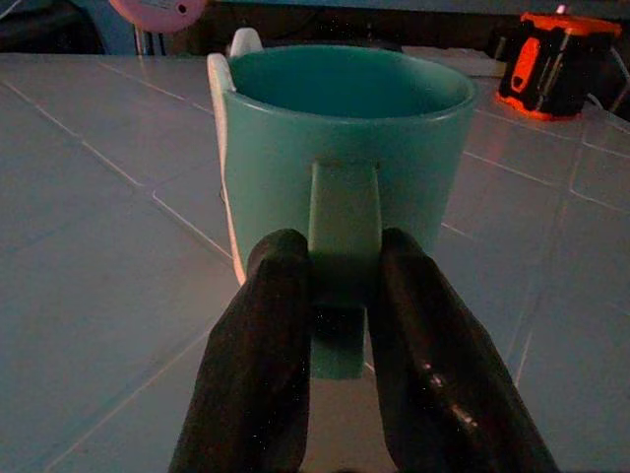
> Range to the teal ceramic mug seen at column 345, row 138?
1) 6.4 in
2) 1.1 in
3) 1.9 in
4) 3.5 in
4) 3.5 in
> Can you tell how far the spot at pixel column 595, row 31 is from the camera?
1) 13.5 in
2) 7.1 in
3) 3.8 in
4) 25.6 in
1) 13.5 in
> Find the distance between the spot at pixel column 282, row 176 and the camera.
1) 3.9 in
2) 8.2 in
1) 3.9 in
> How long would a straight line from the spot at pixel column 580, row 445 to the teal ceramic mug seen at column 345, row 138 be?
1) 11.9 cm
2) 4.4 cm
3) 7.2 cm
1) 11.9 cm
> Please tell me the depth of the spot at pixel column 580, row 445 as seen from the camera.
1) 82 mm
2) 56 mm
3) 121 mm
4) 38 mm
3) 121 mm
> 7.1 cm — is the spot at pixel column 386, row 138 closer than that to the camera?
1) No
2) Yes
1) No
